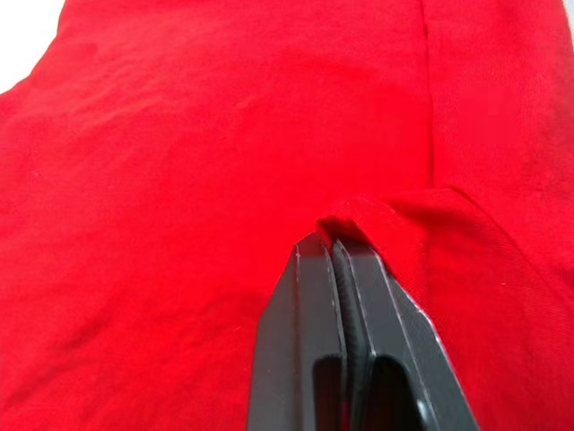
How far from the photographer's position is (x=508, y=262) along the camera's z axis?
3.54 inches

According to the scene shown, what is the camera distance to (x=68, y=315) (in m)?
0.113

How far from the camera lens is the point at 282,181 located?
0.426ft

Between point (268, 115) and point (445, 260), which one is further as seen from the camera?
point (268, 115)

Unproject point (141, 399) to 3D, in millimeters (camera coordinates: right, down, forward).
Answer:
(-41, 52, 98)

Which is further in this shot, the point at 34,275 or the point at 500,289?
the point at 34,275

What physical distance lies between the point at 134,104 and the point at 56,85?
0.052 m

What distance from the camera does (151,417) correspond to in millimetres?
96

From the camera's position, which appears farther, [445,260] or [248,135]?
[248,135]

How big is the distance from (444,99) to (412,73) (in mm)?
21

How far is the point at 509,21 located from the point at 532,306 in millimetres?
132

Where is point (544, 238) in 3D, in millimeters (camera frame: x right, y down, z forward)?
(69, 6, 92)

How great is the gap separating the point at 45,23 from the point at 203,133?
17.0 cm

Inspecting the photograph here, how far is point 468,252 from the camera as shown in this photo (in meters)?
0.093

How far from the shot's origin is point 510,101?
0.128 m

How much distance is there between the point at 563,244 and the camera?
0.090m

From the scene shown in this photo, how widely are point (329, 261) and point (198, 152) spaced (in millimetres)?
91

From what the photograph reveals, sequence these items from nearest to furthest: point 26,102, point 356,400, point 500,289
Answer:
point 356,400
point 500,289
point 26,102

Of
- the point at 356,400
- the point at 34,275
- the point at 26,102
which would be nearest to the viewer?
the point at 356,400

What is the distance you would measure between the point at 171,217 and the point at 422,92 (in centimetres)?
11.1

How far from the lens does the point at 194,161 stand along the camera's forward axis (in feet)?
0.467

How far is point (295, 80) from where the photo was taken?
156mm

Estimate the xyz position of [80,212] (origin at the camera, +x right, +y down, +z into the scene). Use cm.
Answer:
(-8.1, -0.1, 13.7)
